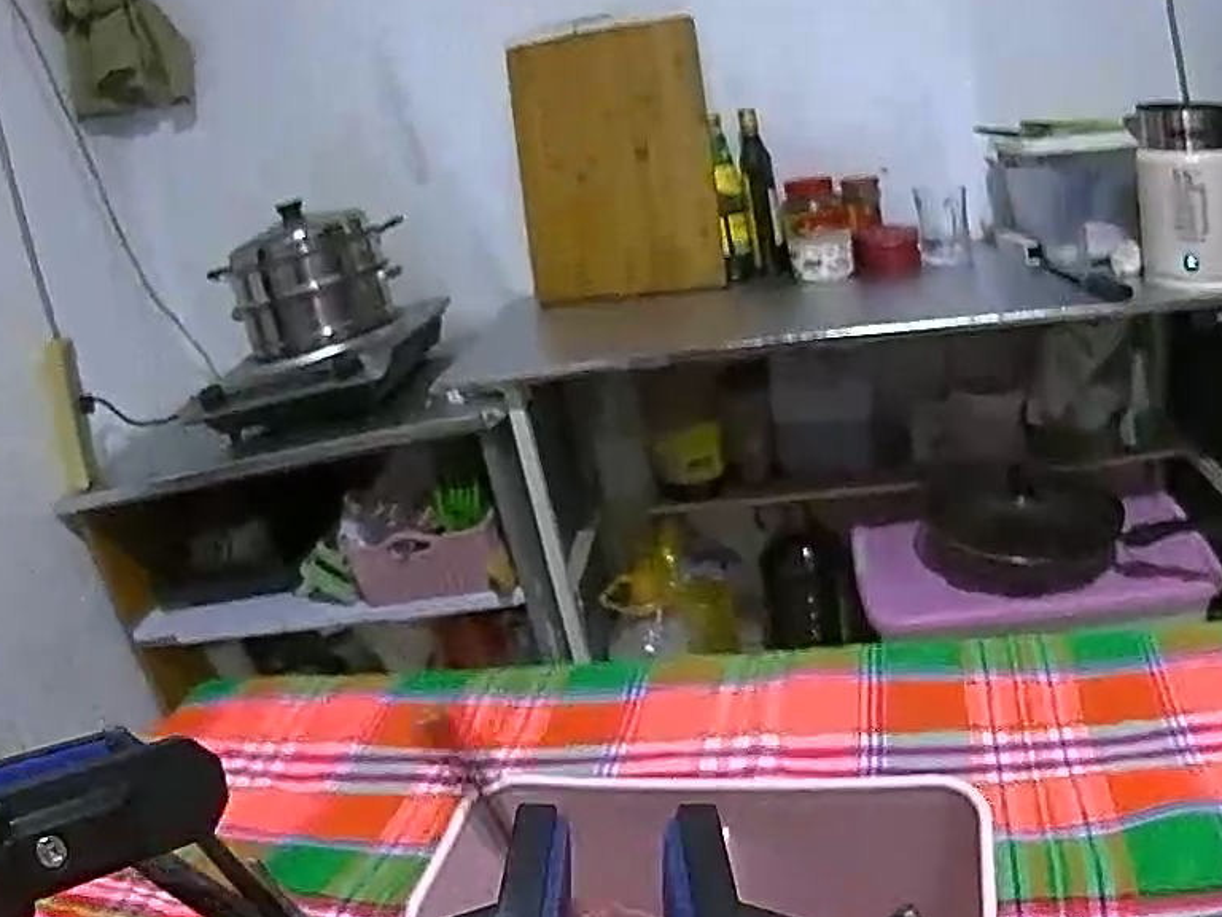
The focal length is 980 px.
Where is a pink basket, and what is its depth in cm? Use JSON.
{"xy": [406, 567], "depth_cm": 133.4}
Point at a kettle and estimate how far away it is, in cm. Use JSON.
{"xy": [1192, 180], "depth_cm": 95.2}
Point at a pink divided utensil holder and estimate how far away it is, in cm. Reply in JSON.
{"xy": [831, 855], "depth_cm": 26.1}
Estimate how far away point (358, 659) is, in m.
1.655
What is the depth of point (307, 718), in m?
0.616
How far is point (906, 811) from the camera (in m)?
0.250
